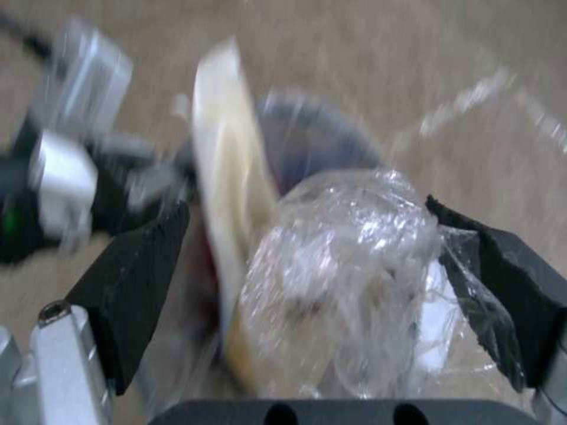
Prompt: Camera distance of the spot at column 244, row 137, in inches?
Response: around 9.5 inches

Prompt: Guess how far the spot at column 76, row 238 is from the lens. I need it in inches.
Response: around 7.4 inches

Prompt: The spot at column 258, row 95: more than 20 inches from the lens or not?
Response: yes

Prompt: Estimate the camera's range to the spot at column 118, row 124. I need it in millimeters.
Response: around 705 millimeters

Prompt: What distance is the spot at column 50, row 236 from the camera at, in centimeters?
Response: around 17.6 centimeters

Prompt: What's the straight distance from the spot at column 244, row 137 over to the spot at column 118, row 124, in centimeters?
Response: around 60.4 centimeters

